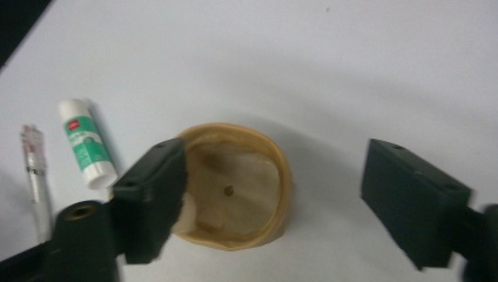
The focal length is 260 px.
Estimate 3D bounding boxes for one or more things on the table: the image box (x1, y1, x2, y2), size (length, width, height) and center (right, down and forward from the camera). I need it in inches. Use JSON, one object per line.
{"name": "green white glue stick", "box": [59, 99, 117, 190], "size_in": [3.8, 1.0, 1.0], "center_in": [-6.0, 0.0, 9.6]}

